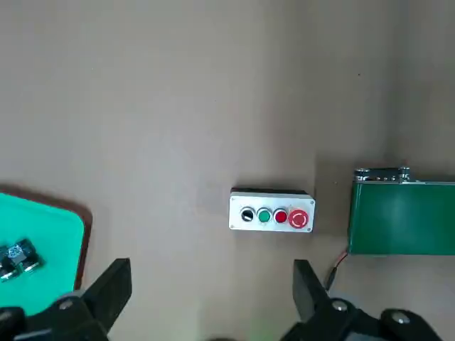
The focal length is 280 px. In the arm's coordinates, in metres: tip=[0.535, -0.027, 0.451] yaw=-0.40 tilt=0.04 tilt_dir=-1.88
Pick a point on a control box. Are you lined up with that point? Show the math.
Control box: pixel (257, 209)
Where the gripper would land: (227, 162)
Gap right in the image ≈ 0.059 m
Gap up in the image ≈ -0.087 m
Image right, in the arm's axes = (cos(yaw), sin(yaw)) = (cos(-0.40), sin(-0.40)) = (0.921, -0.389)
Image up, in the arm's axes = (-sin(yaw), cos(yaw)) = (0.389, 0.921)
Move = gap right * image right + gap up * image up = 0.059 * (0.921, -0.389) + (-0.087) * (0.389, 0.921) = (0.020, -0.103) m
New position = tip + move = (0.535, -0.027) + (0.020, -0.103) = (0.555, -0.130) m
Distance to move = sqrt(0.020^2 + (-0.103)^2) = 0.105 m
Lined up (within 0.02 m)? 0.105 >= 0.02, so no
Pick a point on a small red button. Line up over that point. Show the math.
Small red button: pixel (299, 218)
Where the gripper would land: (227, 162)
Gap right in the image ≈ 0.142 m
Gap up in the image ≈ -0.100 m
Image right, in the arm's axes = (cos(yaw), sin(yaw)) = (cos(-0.40), sin(-0.40)) = (0.921, -0.389)
Image up, in the arm's axes = (-sin(yaw), cos(yaw)) = (0.389, 0.921)
Move = gap right * image right + gap up * image up = 0.142 * (0.921, -0.389) + (-0.100) * (0.389, 0.921) = (0.092, -0.147) m
New position = tip + move = (0.535, -0.027) + (0.092, -0.147) = (0.627, -0.174) m
Distance to move = sqrt(0.092^2 + (-0.147)^2) = 0.173 m
Lined up already (within 0.02 m)? 0.173 >= 0.02, so no
